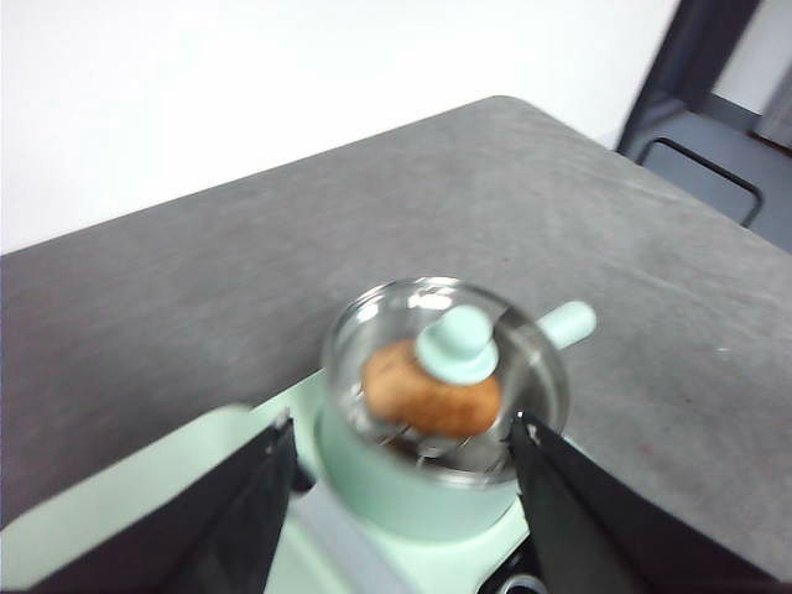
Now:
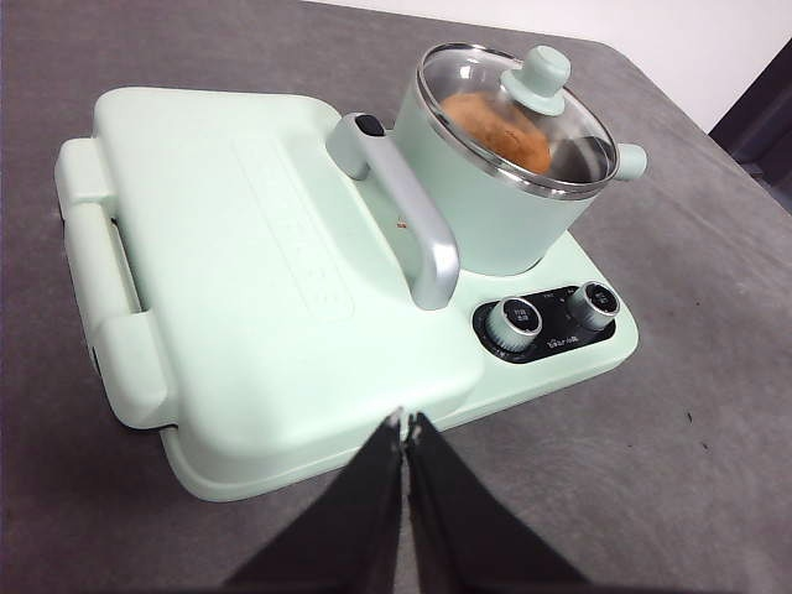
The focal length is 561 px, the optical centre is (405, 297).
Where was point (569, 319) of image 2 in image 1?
hidden
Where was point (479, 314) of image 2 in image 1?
out of view
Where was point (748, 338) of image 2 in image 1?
[749, 420]
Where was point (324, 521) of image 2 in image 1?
on the gripper
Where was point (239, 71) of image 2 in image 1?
[136, 335]
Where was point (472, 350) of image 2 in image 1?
out of view
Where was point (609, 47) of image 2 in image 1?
[505, 97]
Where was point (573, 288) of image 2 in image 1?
hidden
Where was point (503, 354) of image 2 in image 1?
out of view
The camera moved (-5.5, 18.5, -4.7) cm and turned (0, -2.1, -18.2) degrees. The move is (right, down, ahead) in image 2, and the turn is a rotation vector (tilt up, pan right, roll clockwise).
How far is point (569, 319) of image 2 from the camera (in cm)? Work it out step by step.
Same point in image 1: hidden, so can't triangulate
Depth ≈ 41.4 cm
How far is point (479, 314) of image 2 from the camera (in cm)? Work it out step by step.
Same point in image 1: out of view, so can't triangulate
Depth ≈ 38.1 cm
